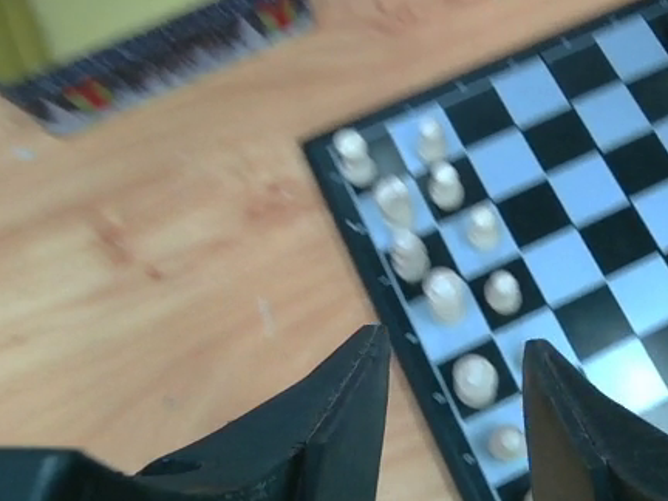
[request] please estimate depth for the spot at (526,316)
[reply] Around 31.6cm.
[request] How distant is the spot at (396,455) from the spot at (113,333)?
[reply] Around 16.1cm.
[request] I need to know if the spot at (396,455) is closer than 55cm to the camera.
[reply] Yes.
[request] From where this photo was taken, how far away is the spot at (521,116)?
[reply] Around 35.0cm.
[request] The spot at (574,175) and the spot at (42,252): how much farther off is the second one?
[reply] Around 5.9cm.
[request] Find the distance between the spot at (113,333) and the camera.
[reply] Around 37.1cm.
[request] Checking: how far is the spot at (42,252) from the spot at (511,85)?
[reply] Around 27.0cm.
